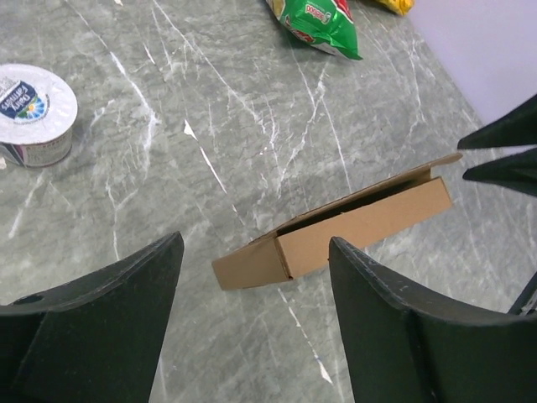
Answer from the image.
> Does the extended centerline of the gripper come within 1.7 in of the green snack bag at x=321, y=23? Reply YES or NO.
NO
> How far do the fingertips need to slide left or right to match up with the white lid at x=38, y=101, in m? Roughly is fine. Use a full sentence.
The left/right displacement of the white lid at x=38, y=101 relative to the tool tip is 0.18 m to the left.
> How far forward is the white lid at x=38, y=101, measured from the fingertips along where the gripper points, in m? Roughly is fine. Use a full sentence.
The axial distance from the jaws to the white lid at x=38, y=101 is 0.14 m.
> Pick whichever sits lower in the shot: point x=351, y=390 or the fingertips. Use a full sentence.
Point x=351, y=390 is lower in the shot.
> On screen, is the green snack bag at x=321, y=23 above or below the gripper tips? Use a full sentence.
The green snack bag at x=321, y=23 appears above the gripper tips in the image.
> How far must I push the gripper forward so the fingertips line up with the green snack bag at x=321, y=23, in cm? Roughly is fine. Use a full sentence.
The approach depth from the fingertips to the green snack bag at x=321, y=23 is about 40 cm.
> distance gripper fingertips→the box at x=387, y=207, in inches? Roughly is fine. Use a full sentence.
The straight-line distance between the gripper tips and the box at x=387, y=207 is 6 in.
